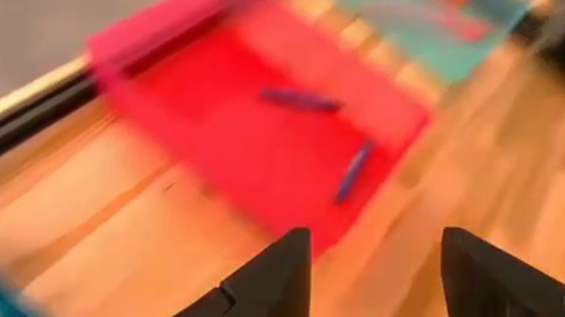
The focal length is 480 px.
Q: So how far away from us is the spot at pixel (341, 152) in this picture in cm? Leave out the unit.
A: 47.6
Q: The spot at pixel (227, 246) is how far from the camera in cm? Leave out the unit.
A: 39.3
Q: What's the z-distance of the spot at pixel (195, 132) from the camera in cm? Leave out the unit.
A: 45.1
